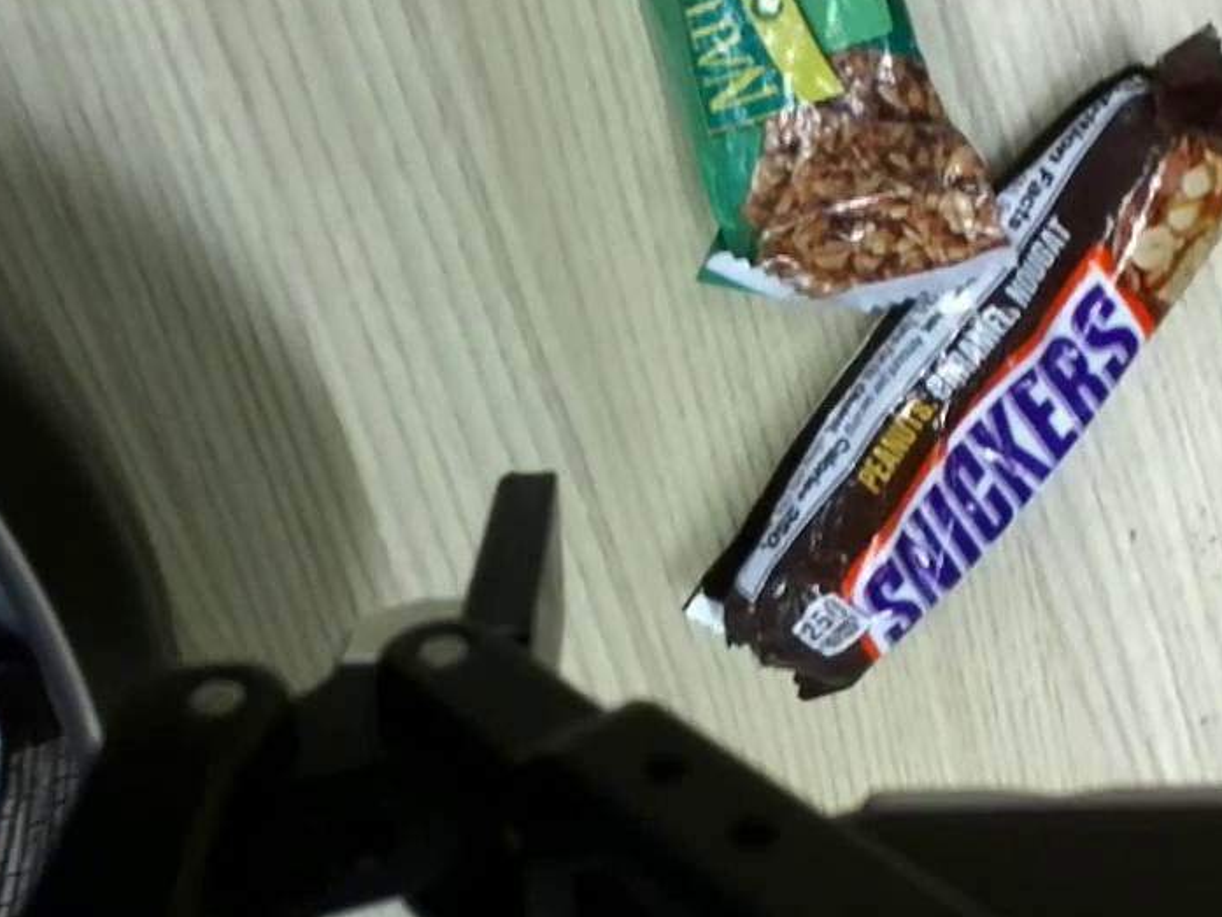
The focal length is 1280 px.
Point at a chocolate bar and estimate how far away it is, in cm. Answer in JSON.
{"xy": [977, 383], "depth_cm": 23.0}
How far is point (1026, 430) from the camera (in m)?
0.230
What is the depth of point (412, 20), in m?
0.241
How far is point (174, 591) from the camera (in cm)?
27.0
